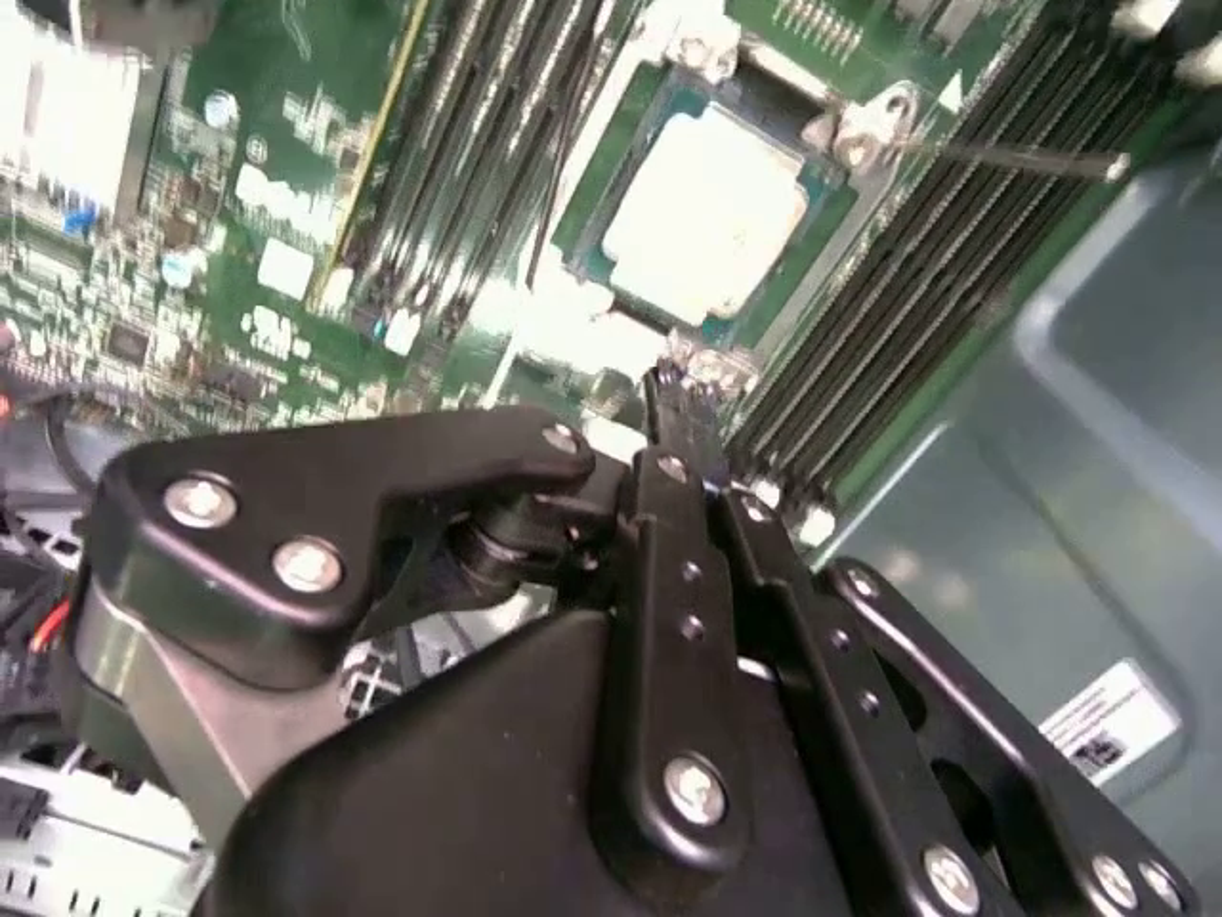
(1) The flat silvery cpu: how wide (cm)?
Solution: 4.2 cm.
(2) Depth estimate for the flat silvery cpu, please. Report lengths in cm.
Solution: 19.1 cm.
